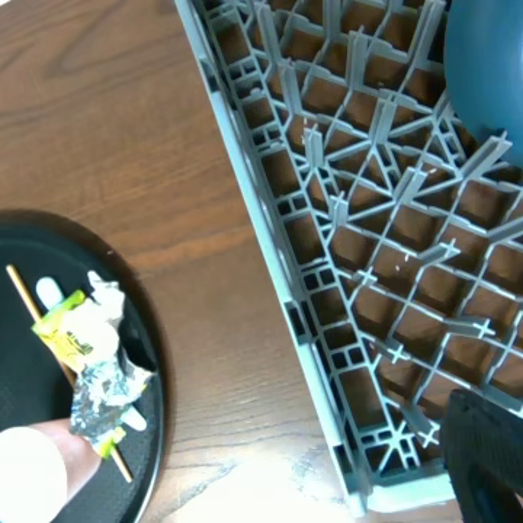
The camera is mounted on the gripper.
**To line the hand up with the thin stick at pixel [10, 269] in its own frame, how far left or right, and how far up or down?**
left by 0.196 meters; down by 0.136 meters

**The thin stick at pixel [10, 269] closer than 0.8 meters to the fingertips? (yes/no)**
yes

